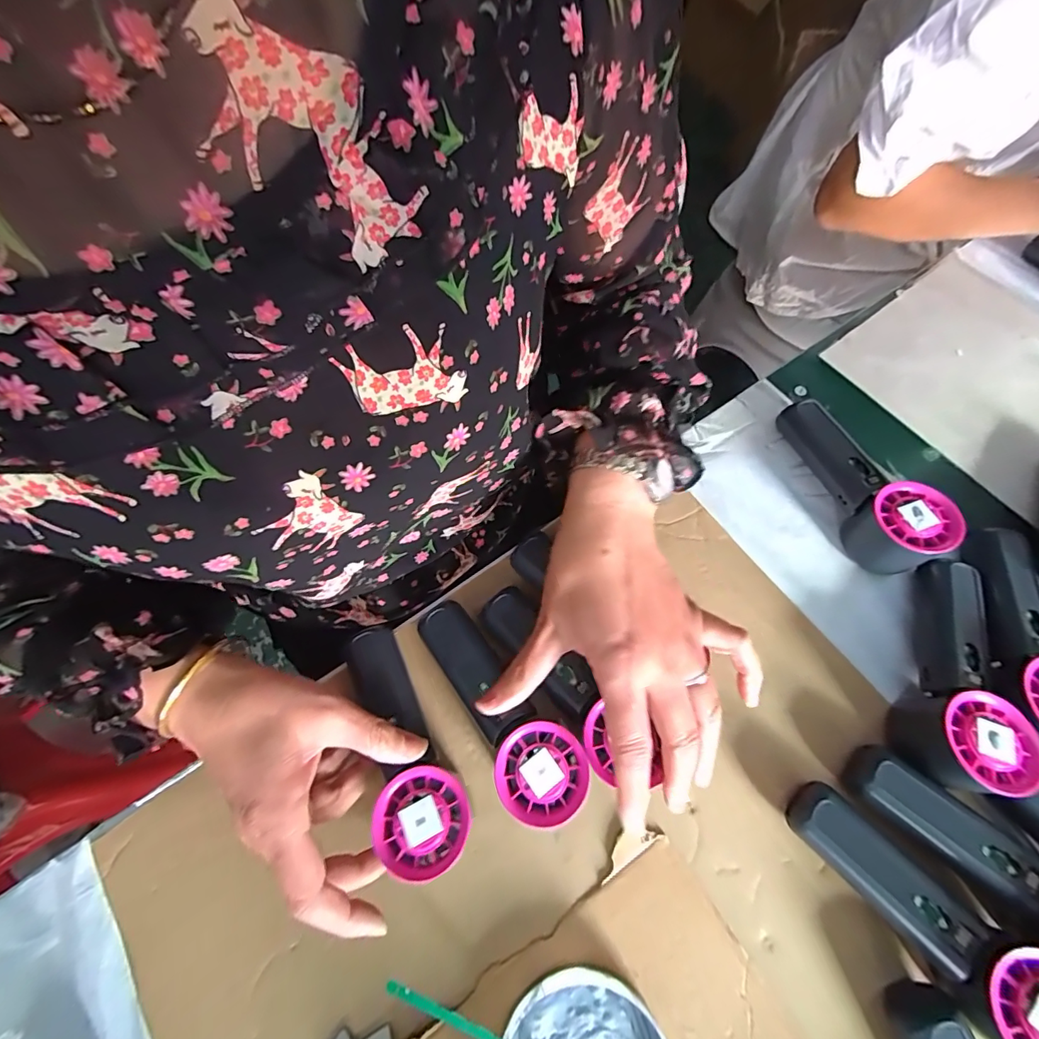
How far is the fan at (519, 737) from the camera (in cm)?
32.4
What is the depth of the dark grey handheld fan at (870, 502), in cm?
37.7
